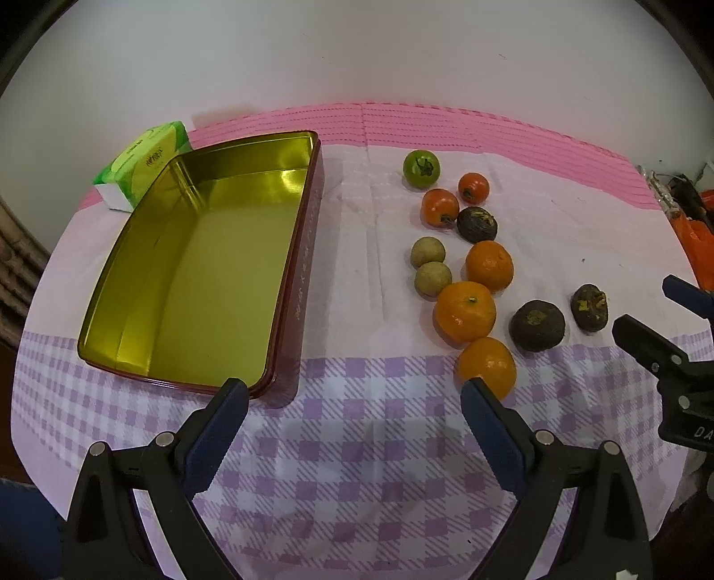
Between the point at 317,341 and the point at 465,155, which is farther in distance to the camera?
the point at 465,155

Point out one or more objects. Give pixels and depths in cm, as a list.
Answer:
- open rectangular tin [201, 268]: 21.4 cm
- green tomato [421, 167]: 22.7 cm
- green tissue pack [147, 161]: 24.7 cm
- tablecloth [357, 469]: 14.1 cm

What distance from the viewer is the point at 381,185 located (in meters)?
0.25

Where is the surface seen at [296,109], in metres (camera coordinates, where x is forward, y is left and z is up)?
(0.352, 0.092, 0.306)

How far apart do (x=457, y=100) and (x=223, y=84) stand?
383 mm

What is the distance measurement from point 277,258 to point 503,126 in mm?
407

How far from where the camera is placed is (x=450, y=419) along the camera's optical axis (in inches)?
6.03

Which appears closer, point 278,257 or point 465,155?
point 278,257

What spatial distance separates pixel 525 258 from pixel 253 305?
0.749 ft

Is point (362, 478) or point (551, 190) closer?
point (362, 478)

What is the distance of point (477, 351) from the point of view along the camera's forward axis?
0.15 metres

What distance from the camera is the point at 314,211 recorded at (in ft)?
0.69

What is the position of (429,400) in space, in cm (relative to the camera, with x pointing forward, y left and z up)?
(15.9, -4.6, -6.1)

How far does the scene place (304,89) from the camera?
33.3 centimetres

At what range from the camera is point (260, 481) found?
136 millimetres

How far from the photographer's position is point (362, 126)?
321mm

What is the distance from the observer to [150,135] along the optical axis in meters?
0.25

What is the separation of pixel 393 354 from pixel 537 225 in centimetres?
20.0
